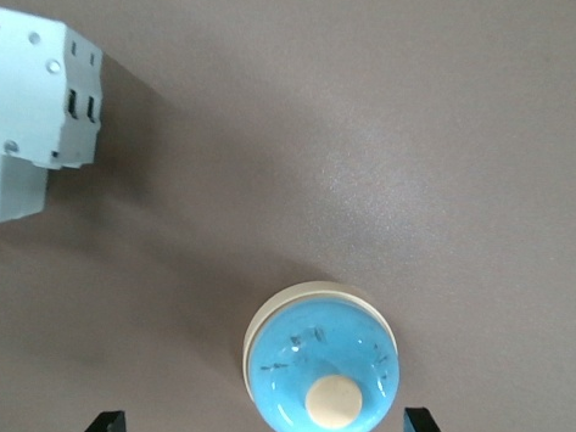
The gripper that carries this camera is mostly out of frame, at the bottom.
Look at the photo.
From the camera, how far is the blue bell at (x=324, y=365)? Roughly is fine. Answer: 7 in
Quick one: is the blue bell at (x=324, y=365) leftward of the tool tip? Write 1 for yes and 0 for no. Answer: 0
